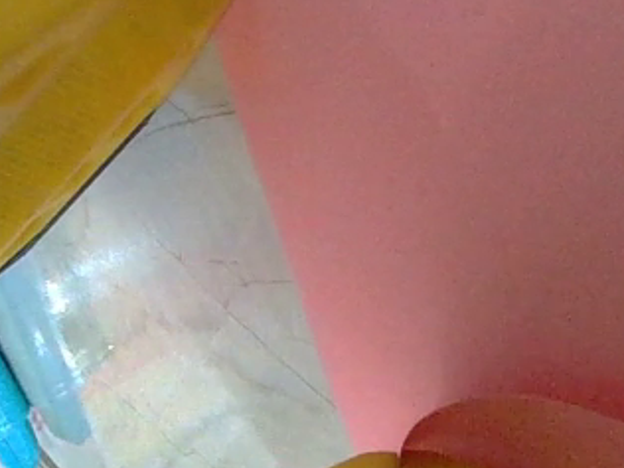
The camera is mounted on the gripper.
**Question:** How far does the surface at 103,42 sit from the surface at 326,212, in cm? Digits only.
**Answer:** 3

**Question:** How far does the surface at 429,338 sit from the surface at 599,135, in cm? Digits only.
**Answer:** 4

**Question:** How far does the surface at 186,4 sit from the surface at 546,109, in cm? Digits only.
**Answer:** 4

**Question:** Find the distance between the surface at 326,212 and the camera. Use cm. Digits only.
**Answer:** 10

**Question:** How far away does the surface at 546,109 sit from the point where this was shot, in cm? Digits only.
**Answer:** 6

